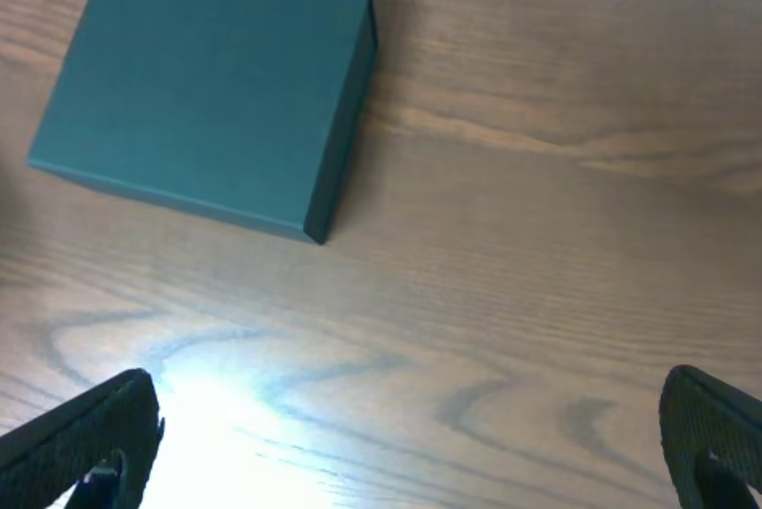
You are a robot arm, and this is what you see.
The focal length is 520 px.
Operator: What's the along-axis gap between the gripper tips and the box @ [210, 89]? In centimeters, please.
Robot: 29.1
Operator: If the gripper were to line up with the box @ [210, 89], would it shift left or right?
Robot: left
